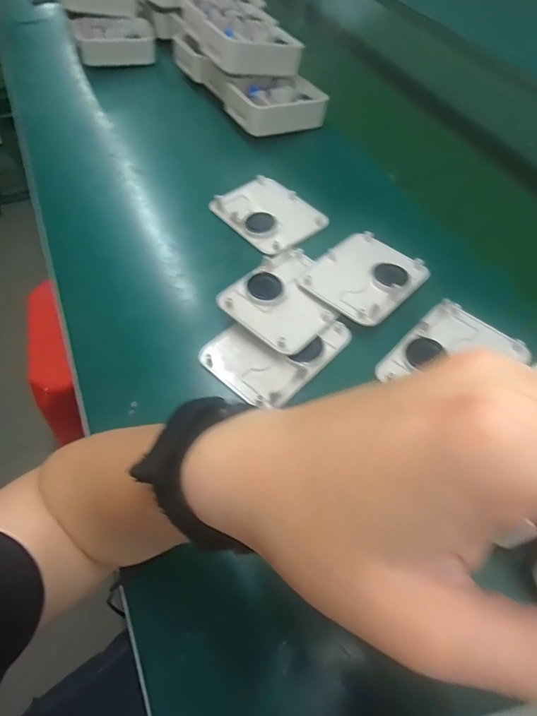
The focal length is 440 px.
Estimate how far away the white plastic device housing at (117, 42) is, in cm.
79.3
